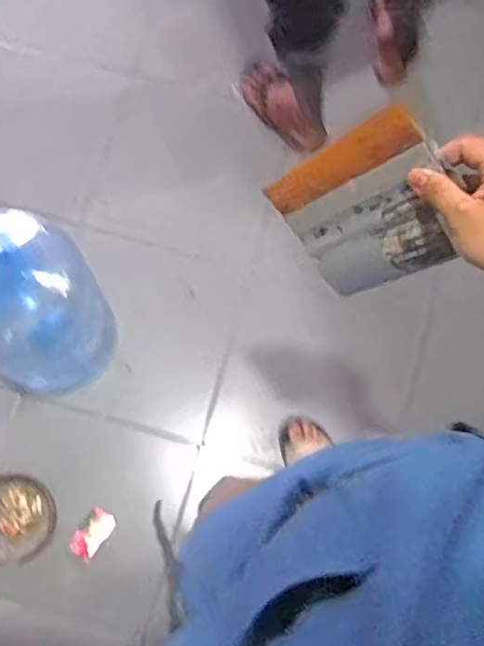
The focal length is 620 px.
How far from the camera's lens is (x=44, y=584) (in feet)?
3.901

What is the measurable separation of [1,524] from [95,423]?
274 mm

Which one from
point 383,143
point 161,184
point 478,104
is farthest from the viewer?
point 478,104

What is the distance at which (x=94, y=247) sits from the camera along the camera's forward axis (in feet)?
4.278

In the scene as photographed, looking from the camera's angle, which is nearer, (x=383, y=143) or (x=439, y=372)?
(x=383, y=143)

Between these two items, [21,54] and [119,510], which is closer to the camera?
[119,510]

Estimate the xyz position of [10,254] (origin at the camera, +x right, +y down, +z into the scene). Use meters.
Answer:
(-0.358, -0.106, 0.946)

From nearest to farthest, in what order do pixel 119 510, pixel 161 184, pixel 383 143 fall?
pixel 383 143 < pixel 119 510 < pixel 161 184

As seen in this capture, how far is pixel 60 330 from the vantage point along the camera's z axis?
4.152 feet

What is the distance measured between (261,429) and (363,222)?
2.881 feet

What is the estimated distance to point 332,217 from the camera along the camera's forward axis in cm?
53.3

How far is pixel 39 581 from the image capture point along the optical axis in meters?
1.189

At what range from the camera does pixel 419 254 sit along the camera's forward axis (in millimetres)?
505

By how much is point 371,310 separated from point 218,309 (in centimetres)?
33.0

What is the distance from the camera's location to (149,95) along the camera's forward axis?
1535mm

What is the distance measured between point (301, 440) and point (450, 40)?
103.9 centimetres

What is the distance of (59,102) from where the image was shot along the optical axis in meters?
1.549

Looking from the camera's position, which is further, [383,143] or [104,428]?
[104,428]

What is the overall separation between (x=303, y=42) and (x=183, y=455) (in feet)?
2.772

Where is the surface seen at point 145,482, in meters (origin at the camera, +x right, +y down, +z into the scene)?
(-0.204, 0.337, 1.283)

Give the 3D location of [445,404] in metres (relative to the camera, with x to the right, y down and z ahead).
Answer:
(0.424, 0.171, 1.320)

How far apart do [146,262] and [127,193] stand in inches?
7.67

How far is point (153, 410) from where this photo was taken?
1.325 meters
